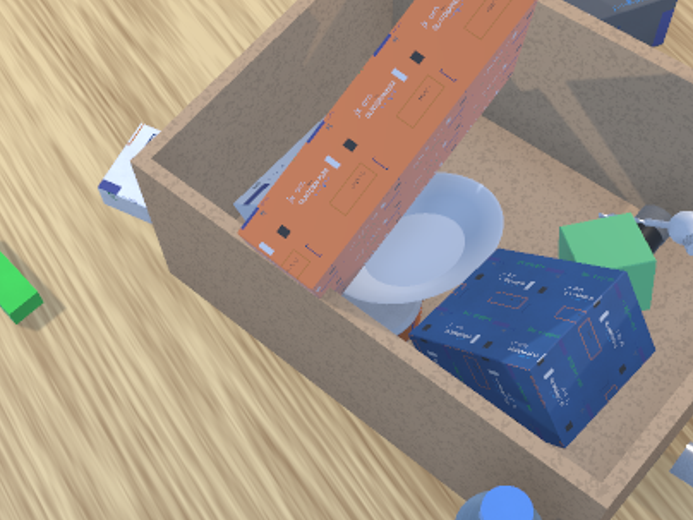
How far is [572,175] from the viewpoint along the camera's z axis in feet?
3.18

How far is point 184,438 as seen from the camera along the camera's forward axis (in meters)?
0.86

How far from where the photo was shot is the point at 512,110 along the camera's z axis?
38.14 inches

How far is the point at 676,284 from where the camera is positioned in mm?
917

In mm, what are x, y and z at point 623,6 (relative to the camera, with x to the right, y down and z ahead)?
(230, -213, 976)

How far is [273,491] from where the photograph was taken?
33.16 inches

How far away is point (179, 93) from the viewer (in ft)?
3.39

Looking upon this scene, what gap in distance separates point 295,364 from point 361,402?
0.239 feet

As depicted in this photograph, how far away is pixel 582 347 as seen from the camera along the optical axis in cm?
71.4

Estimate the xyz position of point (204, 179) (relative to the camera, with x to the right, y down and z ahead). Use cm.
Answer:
(-11.3, -6.4, 87.5)

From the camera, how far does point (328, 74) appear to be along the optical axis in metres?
0.95

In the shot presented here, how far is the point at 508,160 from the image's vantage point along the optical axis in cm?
98.0

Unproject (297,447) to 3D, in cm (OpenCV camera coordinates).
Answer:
(-3.8, 14.7, 86.0)
